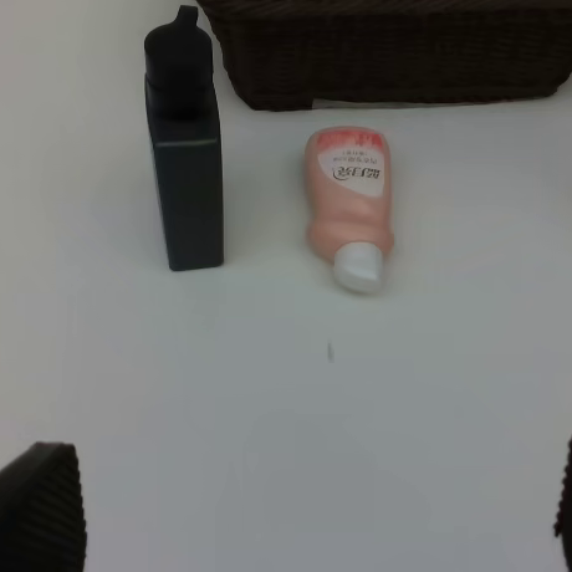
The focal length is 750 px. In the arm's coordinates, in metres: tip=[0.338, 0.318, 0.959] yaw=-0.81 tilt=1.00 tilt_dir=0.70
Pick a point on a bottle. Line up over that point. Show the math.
Bottle: at (179, 87)
Going straight down, the gripper lands: below the image
Offset right in the image ≈ -0.047 m
Offset up in the image ≈ 0.233 m
Image right, in the arm's axes = (cos(yaw), sin(yaw)) = (cos(-0.81), sin(-0.81)) = (0.689, -0.724)
Image up, in the arm's axes = (-sin(yaw), cos(yaw)) = (0.724, 0.689)
Move = offset right × image right + offset up × image up = -0.047 × (0.689, -0.724) + 0.233 × (0.724, 0.689) = (0.136, 0.195) m
New position = tip + move = (0.338, 0.318) + (0.136, 0.195) = (0.474, 0.513) m
Length of the move = √(0.136² + 0.195²) = 0.238 m
Lined up before the move (within 0.02 m)? 0.238 ≥ 0.02, so no
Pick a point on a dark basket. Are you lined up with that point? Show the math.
Dark basket: at (304, 37)
Going straight down, the gripper lands: below the image
Offset right in the image ≈ 0.018 m
Offset up in the image ≈ 0.344 m
Image right, in the arm's axes = (cos(yaw), sin(yaw)) = (cos(-0.81), sin(-0.81)) = (0.689, -0.724)
Image up, in the arm's axes = (-sin(yaw), cos(yaw)) = (0.724, 0.689)
Move = offset right × image right + offset up × image up = 0.018 × (0.689, -0.724) + 0.344 × (0.724, 0.689) = (0.261, 0.224) m
New position = tip + move = (0.338, 0.318) + (0.261, 0.224) = (0.599, 0.542) m
Length of the move = √(0.261² + 0.224²) = 0.344 m
Lined up (within 0.02 m)? 0.344 ≥ 0.02, so no
